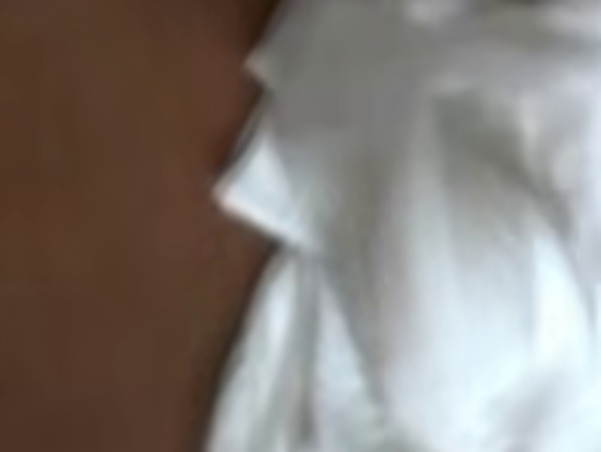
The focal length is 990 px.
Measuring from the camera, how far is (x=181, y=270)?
282mm

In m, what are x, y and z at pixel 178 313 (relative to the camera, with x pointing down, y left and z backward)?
(0.025, 0.034, -0.282)

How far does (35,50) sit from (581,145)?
0.496 feet

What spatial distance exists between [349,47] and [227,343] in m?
0.087

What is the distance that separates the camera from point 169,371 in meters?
0.282

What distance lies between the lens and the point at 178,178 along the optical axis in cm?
28.2

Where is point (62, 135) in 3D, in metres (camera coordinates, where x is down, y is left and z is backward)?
(-0.024, 0.065, -0.286)

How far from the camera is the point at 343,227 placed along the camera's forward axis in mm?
243

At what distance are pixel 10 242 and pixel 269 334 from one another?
0.078 meters

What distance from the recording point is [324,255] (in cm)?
25.5

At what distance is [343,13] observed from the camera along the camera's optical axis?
0.273 m

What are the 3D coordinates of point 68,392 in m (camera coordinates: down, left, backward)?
(0.048, 0.066, -0.286)

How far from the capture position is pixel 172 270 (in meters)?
0.282

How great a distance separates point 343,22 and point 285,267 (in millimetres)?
67

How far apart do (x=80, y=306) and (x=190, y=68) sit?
7.3cm

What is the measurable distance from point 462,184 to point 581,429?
3.32 inches

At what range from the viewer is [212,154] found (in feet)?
0.920

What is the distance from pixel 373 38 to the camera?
0.267 m
